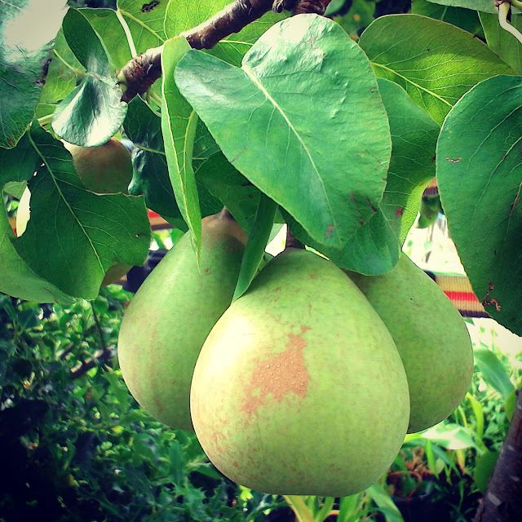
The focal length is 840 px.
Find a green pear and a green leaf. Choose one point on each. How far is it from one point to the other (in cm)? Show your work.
Green pear: at (301, 383), depth ≈ 28.9 cm
Green leaf: at (298, 122), depth ≈ 27.4 cm
Difference in the image plane ≈ 8.8 cm
Depth difference = 28.9 - 27.4 = 1.5 cm
Distance = √(difference in the image plane² + depth difference²) = √(8.8² + 1.5²) = 8.9 cm
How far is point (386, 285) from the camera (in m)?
0.36
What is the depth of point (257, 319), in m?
0.31
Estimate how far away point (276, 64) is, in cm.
28.9
